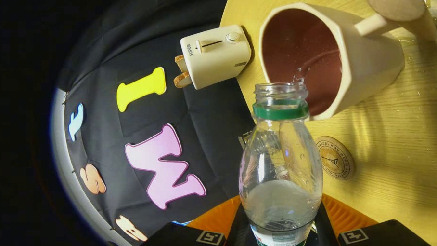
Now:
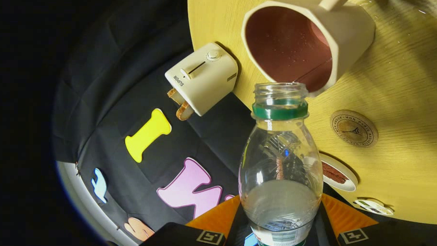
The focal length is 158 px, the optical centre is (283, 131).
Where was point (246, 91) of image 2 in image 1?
[249, 82]
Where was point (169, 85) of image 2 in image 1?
[180, 50]
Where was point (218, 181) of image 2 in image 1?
[187, 157]
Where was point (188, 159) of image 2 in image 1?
[168, 125]
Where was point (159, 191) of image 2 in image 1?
[127, 146]
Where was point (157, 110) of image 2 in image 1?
[160, 68]
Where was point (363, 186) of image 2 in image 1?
hidden
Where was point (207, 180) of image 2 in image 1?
[177, 152]
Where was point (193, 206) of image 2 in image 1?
[153, 173]
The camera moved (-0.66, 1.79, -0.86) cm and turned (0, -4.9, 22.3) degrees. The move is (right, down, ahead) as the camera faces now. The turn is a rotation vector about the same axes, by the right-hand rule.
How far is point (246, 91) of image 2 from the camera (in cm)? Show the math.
Match in image 1: (249, 82)
Lens distortion: too large to triangulate
Depth by eye: about 50.5 cm
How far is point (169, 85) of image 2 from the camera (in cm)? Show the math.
Match in image 1: (180, 50)
Lens distortion: too large to triangulate
Depth by eye: about 64.0 cm
